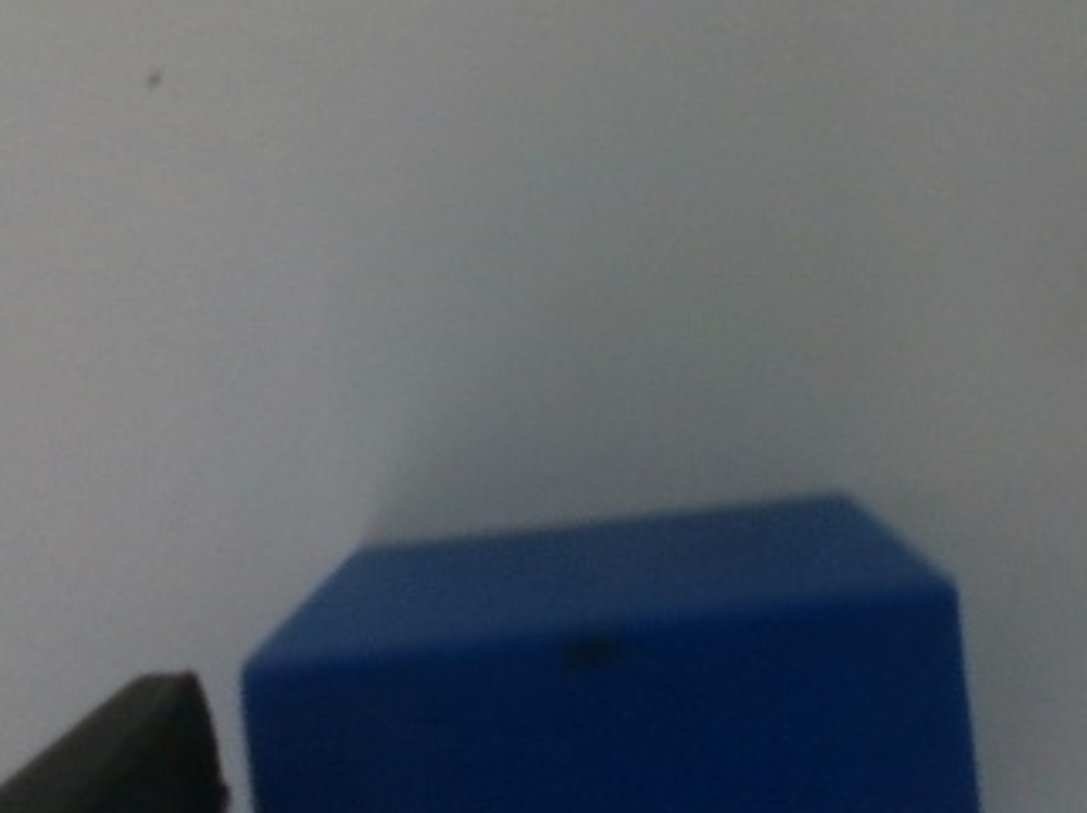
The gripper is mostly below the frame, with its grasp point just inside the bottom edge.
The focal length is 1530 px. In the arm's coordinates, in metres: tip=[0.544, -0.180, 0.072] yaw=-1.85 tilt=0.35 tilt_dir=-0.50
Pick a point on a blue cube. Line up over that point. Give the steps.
Blue cube: pixel (611, 746)
Going straight down, the gripper lands at: (702, 776)
Error right in the picture ≈ -0.007 m
Error up in the picture ≈ 0.002 m
Picture right, in the arm's axes = (cos(yaw), sin(yaw)) = (cos(-1.85), sin(-1.85)) = (-0.276, -0.961)
Picture up, in the arm's axes = (-sin(yaw), cos(yaw)) = (0.961, -0.276)
Move = error right × picture right + error up × picture up = -0.007 × (-0.276, -0.961) + 0.002 × (0.961, -0.276) = (0.004, 0.006) m
New position = tip + move = (0.544, -0.180) + (0.004, 0.006) = (0.548, -0.174) m
Distance to move = √(0.004² + 0.006²) = 0.007 m
Lined up already (within 0.02 m)? 0.007 < 0.02, so yes
